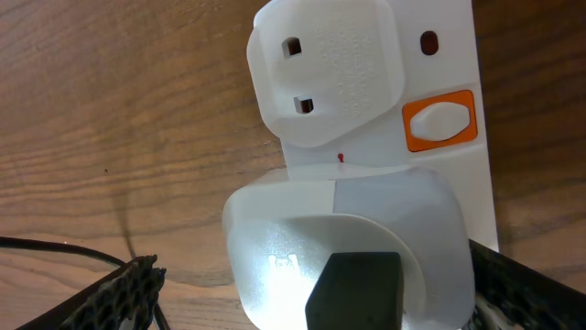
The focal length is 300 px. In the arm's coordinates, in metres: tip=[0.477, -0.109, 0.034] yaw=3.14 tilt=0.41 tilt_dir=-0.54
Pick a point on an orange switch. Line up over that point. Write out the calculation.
Orange switch: at (461, 97)
Where the gripper would land: (289, 273)
Error right in the picture ≈ 0.046 m
Error up in the picture ≈ 0.055 m
Picture right, in the arm's axes = (cos(yaw), sin(yaw)) = (cos(3.14), sin(3.14)) = (-1.000, 0.002)
Picture up, in the arm's axes = (-sin(yaw), cos(yaw)) = (-0.002, -1.000)
Move = error right × picture right + error up × picture up = 0.046 × (-1.000, 0.002) + 0.055 × (-0.002, -1.000) = (-0.046, -0.055) m
New position = tip + move = (0.477, -0.109) + (-0.046, -0.055) = (0.431, -0.164) m
Length of the move = √((-0.046)² + (-0.055)²) = 0.072 m
Lined up before moving (within 0.02 m)? 0.072 ≥ 0.02, so no
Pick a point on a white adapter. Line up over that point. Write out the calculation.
White adapter: at (364, 63)
Where the gripper would land: (289, 273)
Error right in the picture ≈ 0.018 m
Error up in the picture ≈ 0.064 m
Picture right, in the arm's axes = (cos(yaw), sin(yaw)) = (cos(3.14), sin(3.14)) = (-1.000, 0.002)
Picture up, in the arm's axes = (-sin(yaw), cos(yaw)) = (-0.002, -1.000)
Move = error right × picture right + error up × picture up = 0.018 × (-1.000, 0.002) + 0.064 × (-0.002, -1.000) = (-0.018, -0.064) m
New position = tip + move = (0.477, -0.109) + (-0.018, -0.064) = (0.459, -0.173) m
Length of the move = √((-0.018)² + (-0.064)²) = 0.066 m
Lined up before moving (within 0.02 m)? 0.066 ≥ 0.02, so no
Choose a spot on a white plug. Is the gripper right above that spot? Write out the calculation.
White plug: at (324, 49)
Where the gripper would land: (289, 273)
Error right in the picture ≈ 0.006 m
Error up in the picture ≈ 0.069 m
Picture right, in the arm's axes = (cos(yaw), sin(yaw)) = (cos(3.14), sin(3.14)) = (-1.000, 0.002)
Picture up, in the arm's axes = (-sin(yaw), cos(yaw)) = (-0.002, -1.000)
Move = error right × picture right + error up × picture up = 0.006 × (-1.000, 0.002) + 0.069 × (-0.002, -1.000) = (-0.006, -0.069) m
New position = tip + move = (0.477, -0.109) + (-0.006, -0.069) = (0.471, -0.178) m
Length of the move = √((-0.006)² + (-0.069)²) = 0.069 m
Lined up (within 0.02 m)? 0.069 ≥ 0.02, so no
